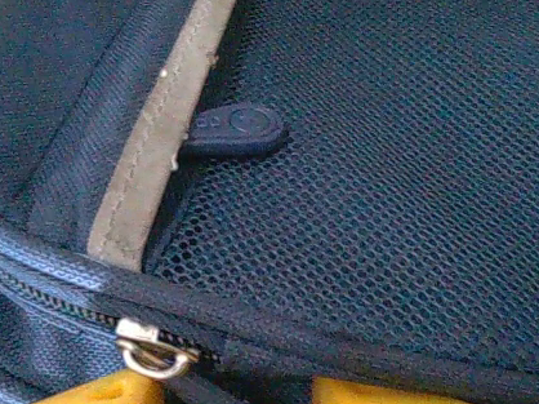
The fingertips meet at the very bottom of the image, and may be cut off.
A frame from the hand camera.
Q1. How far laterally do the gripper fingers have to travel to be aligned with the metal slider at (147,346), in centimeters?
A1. 1.5 centimeters left.

